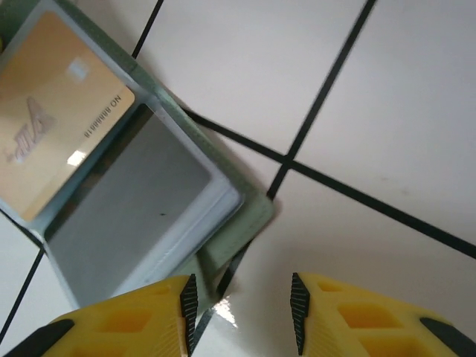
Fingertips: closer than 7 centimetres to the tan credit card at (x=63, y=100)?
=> Nope.
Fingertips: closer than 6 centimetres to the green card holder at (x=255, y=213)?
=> Yep.
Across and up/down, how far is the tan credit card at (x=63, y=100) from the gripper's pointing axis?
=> Left by 8.2 centimetres and up by 4.6 centimetres.
